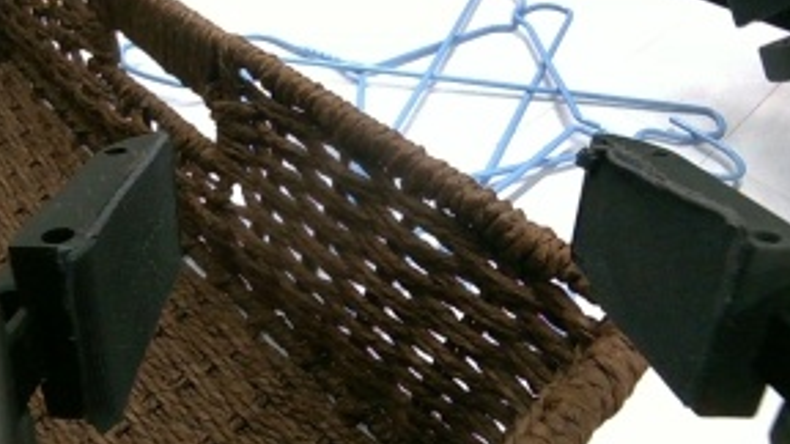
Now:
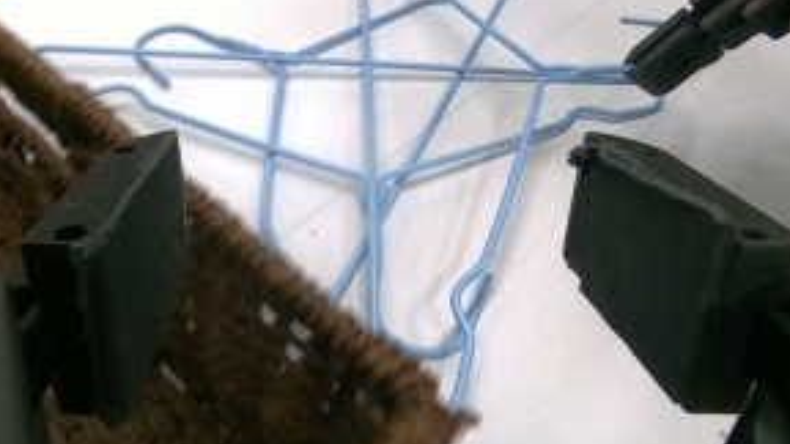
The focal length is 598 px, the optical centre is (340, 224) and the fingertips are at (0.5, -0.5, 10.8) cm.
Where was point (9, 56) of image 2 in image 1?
[169, 12]
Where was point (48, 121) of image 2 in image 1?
[194, 79]
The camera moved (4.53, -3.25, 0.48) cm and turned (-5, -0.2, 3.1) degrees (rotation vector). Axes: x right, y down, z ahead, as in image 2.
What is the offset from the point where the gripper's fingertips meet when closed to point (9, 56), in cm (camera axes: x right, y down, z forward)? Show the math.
Same point in image 1: (169, 12)
Lens distortion: small
Corrected for the turn = (169, 12) rotated by (5, 0.2, -3.1) degrees = (152, -38)
Disparity in x = 152 - 9 = 143 px
Pixels from centre = 152 - 340 = -188 px
Depth = (focal length · move right - pixels from centre · move ahead) / disparity = (598 · 4.53 - (-188) · 0.48) / 143 = (2708.94 - (-90.24)) / 143 = 2799.18 / 143 = 19.6 cm
Right of the camera = (x - centre x) · depth / focal length = (9 - 340) · 19.6 / 598 = -10.8 cm
Down from the camera = (y - centre y) · depth / focal length = (56 - 224) · 19.6 / 598 = -5.5 cm
From the fingertips = (right, down, depth) - fingertips = (-10.8, -5.5, 19.6) - (0.5, -0.5, 10.8) = (-11.3, -5.0, 8.8) cm
Would closing now pinch that exact spot? no
